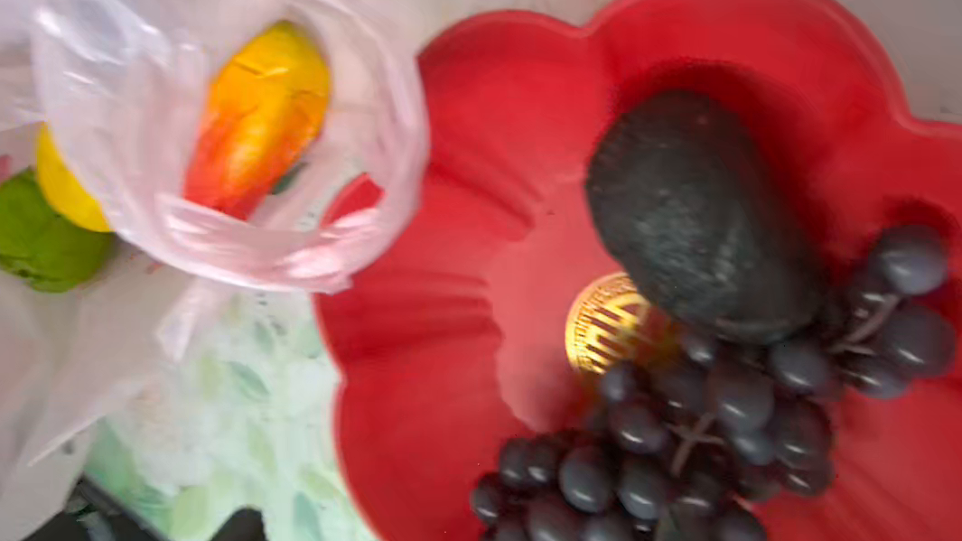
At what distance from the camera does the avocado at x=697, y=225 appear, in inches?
It's roughly 6.6 in from the lens.
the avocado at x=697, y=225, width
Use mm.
I'd put it at 47 mm.
